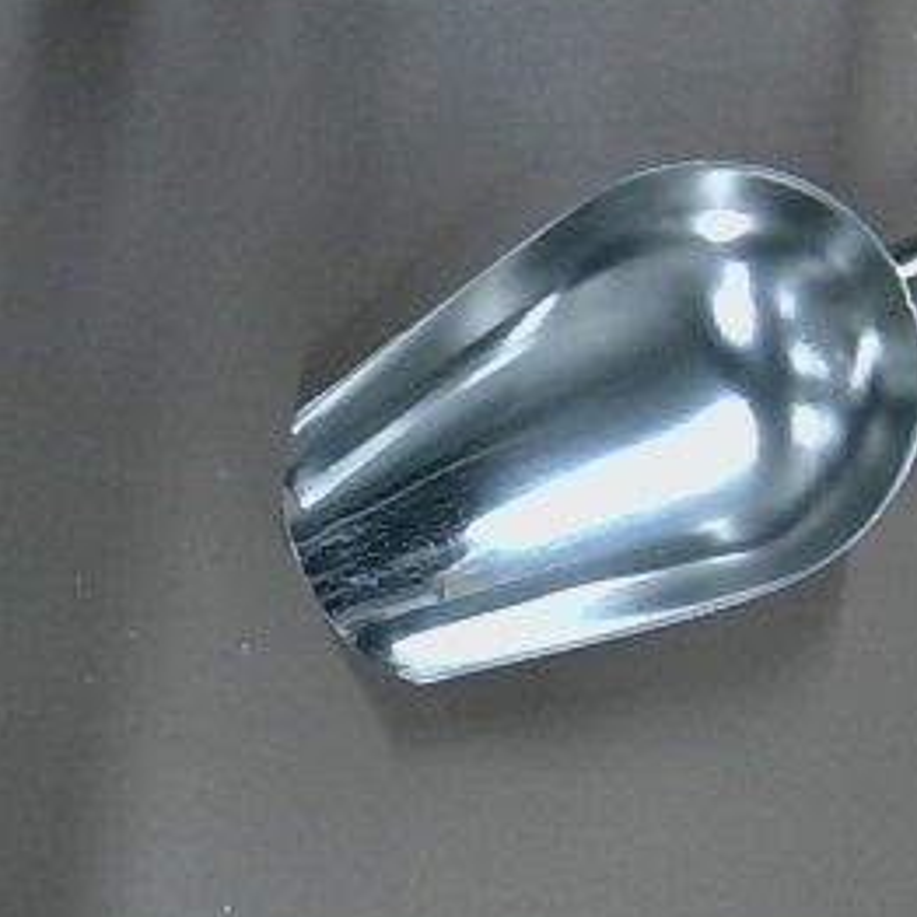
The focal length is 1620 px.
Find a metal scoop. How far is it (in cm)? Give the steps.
Position in the image: (663, 407)
Edges: (691, 164), (901, 479)
Size in pixels = sqrt((901 - 691)^2 + (479 - 164)^2) = 379 px
True size: about 8.4 cm
Depth = focal length * true size / size in pixels = 1620 * 8.4 / 379 = 35.9 cm
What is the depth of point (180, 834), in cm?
39.3
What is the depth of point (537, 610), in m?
0.373
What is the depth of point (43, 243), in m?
0.398
